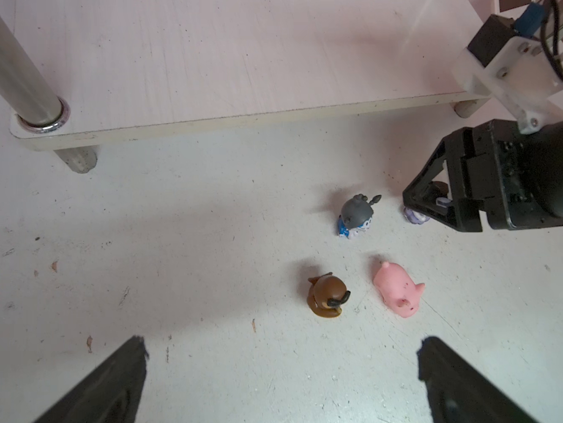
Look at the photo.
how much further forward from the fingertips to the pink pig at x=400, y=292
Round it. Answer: 12 centimeters.
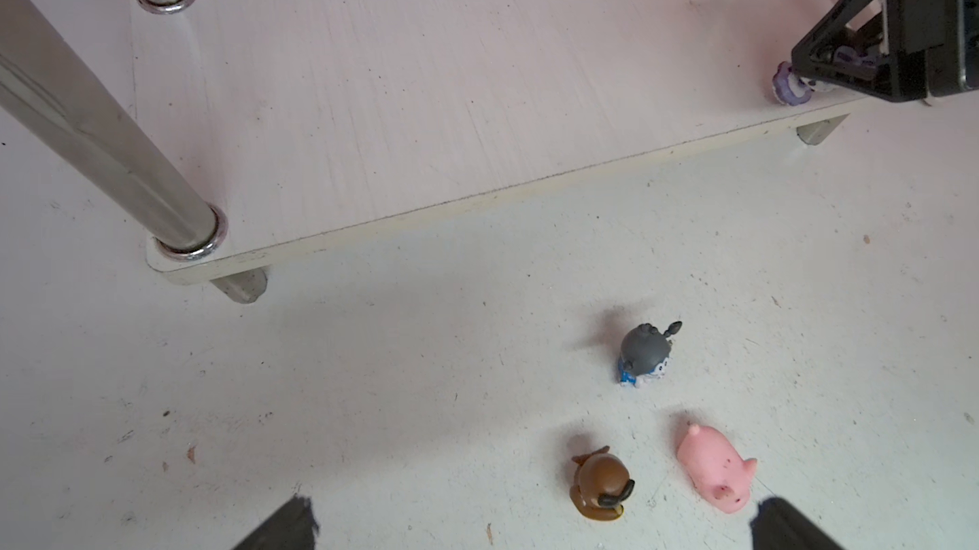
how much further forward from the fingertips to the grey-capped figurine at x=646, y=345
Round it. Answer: 15 centimeters.
